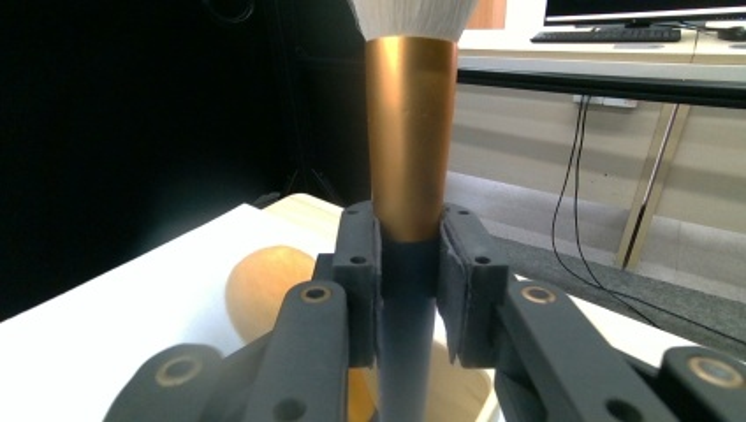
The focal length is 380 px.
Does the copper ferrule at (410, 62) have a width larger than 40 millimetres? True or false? false
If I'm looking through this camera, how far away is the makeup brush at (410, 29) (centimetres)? around 7.7 centimetres
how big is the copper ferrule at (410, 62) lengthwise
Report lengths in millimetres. around 45 millimetres
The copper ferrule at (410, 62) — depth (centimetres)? around 7.9 centimetres
